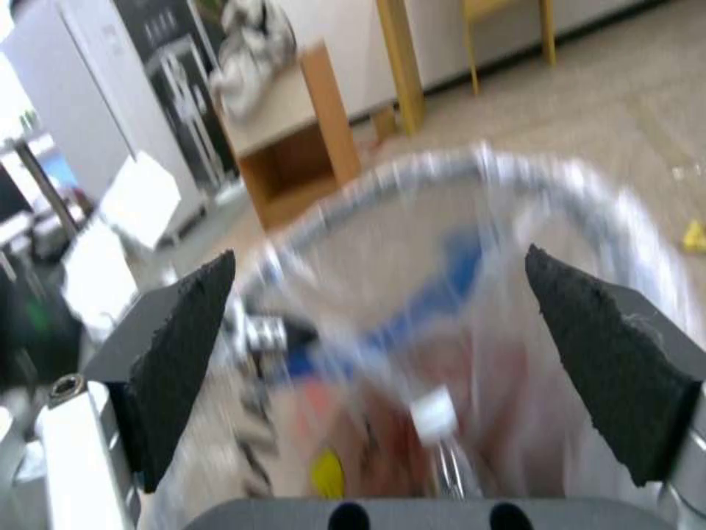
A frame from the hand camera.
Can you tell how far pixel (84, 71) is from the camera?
162 cm.
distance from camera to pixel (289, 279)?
26 cm.
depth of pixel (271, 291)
25 cm.
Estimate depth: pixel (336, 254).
26 cm.
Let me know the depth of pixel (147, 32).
221 cm.
